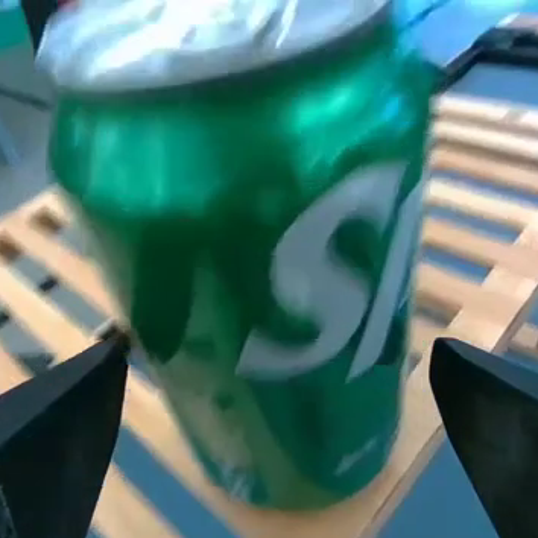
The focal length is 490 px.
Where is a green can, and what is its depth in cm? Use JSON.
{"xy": [239, 143], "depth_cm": 6.8}
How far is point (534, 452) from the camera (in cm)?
7.5
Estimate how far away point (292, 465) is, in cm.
11.7
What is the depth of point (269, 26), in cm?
6.9
